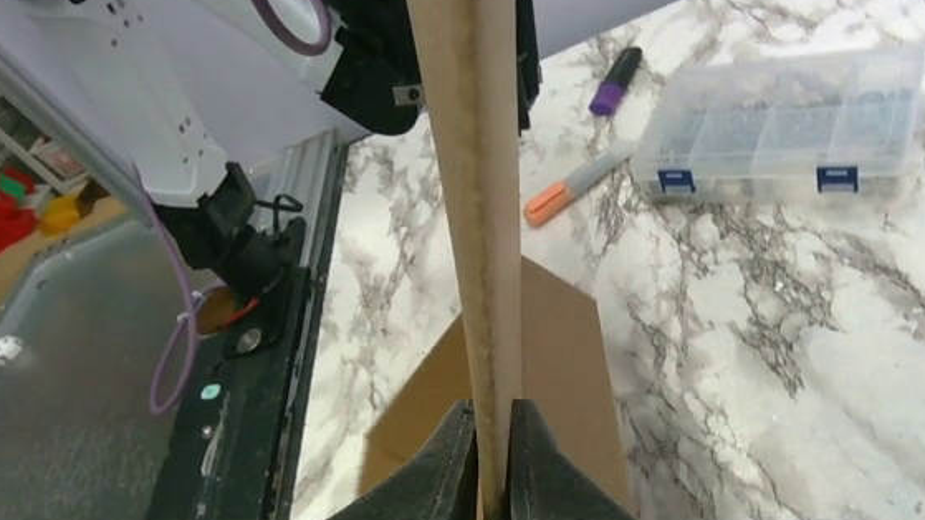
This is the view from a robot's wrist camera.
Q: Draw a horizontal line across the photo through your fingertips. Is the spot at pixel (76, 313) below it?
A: No
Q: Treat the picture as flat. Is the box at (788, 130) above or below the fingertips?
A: Above
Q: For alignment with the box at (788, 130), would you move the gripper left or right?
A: Right
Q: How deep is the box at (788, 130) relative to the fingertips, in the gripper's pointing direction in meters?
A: 0.340 metres
